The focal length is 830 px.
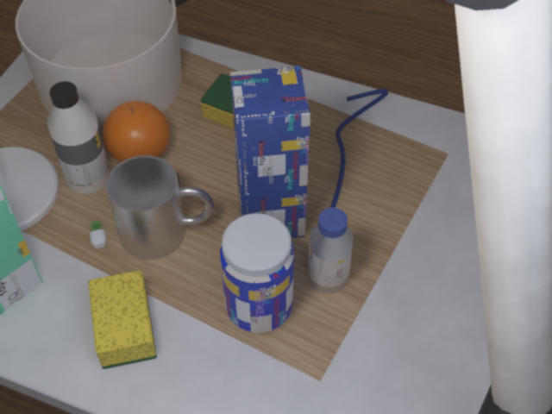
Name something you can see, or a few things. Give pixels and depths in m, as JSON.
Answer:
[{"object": "sponge", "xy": [122, 320], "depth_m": 0.861}, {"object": "plug", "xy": [97, 235], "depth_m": 0.960}]

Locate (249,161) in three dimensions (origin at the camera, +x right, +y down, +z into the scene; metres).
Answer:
(-0.027, -0.047, 0.850)

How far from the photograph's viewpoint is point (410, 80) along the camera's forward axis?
2188mm

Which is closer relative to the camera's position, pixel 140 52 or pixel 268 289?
pixel 268 289

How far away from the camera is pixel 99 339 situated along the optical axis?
84.7cm

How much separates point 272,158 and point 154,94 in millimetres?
273

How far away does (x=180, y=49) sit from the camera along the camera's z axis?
1167 mm

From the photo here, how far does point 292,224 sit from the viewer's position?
94.9 centimetres

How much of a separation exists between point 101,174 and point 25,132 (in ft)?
0.482

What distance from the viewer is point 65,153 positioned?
0.954 metres

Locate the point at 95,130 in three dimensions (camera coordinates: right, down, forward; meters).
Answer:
(-0.208, -0.088, 0.950)

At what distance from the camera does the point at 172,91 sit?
1.095 meters

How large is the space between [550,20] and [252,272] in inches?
18.32

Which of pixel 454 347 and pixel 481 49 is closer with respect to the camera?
pixel 481 49

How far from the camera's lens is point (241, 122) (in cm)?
80.2

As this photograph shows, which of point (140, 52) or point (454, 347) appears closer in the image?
point (454, 347)

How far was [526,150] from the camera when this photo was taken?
0.431 meters

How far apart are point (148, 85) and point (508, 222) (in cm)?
65.8
